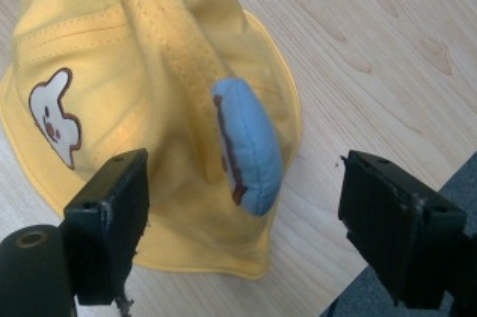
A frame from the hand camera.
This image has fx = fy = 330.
Toward the blue ear, does the yellow hat need to move up or down in the image? Down.
To place the yellow hat at the blue ear, which direction across the image would it travel, left or right? Right.
Would carrying the blue ear to the yellow hat move it farther from the camera or closer to the camera? Farther.
